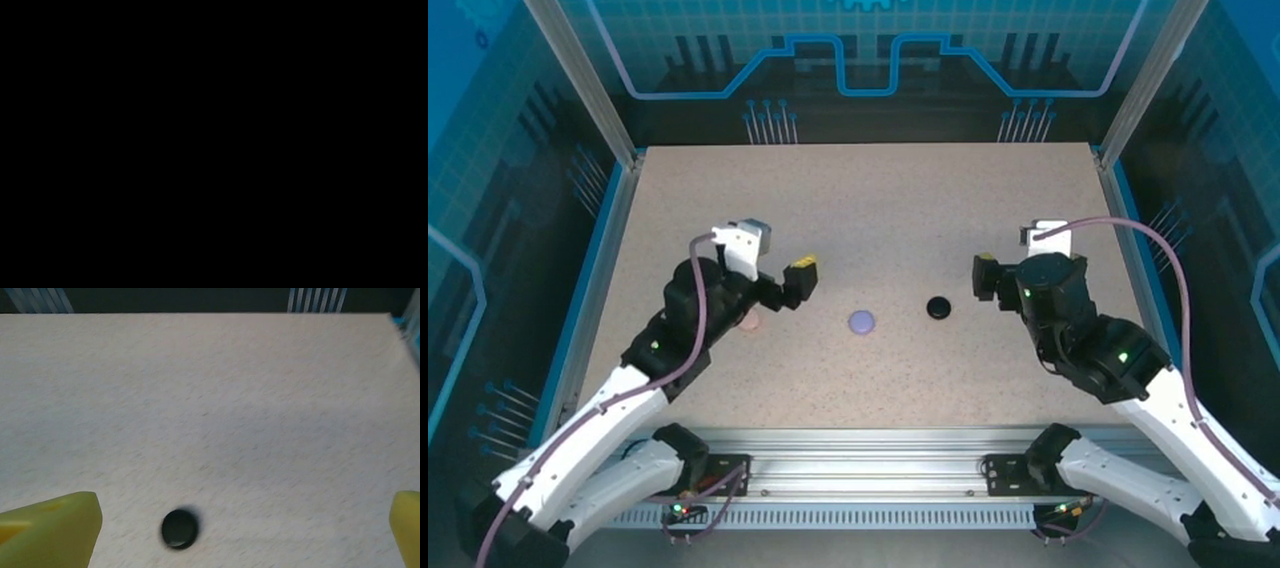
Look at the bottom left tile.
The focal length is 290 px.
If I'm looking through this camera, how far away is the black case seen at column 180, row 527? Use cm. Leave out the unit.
35.8
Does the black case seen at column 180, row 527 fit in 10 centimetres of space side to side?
Yes
